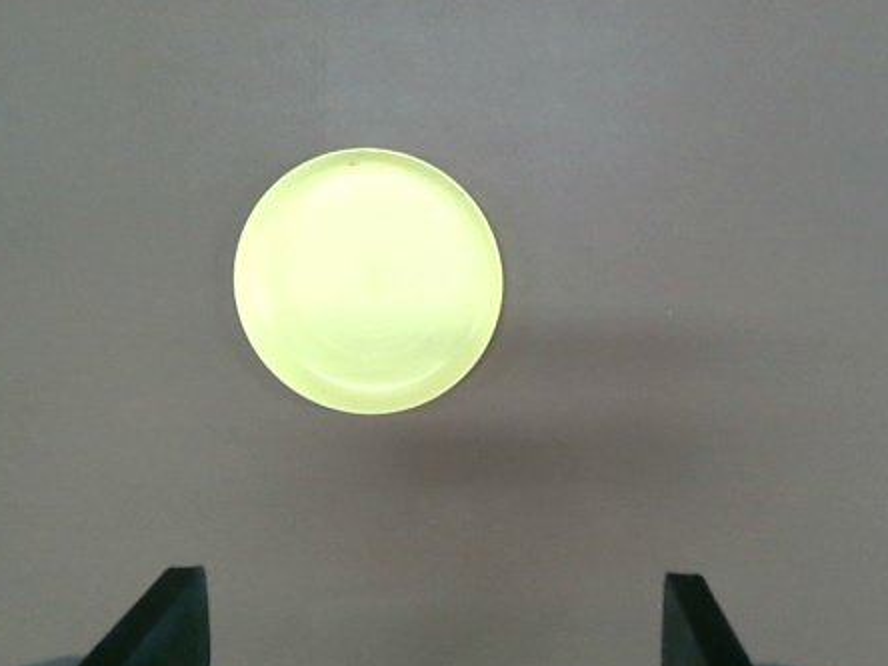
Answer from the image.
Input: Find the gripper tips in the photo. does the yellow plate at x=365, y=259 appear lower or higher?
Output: higher
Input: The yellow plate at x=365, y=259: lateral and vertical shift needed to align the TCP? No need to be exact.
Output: left 76 millimetres; up 49 millimetres
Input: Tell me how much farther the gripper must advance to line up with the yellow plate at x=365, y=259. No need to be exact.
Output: 396 millimetres
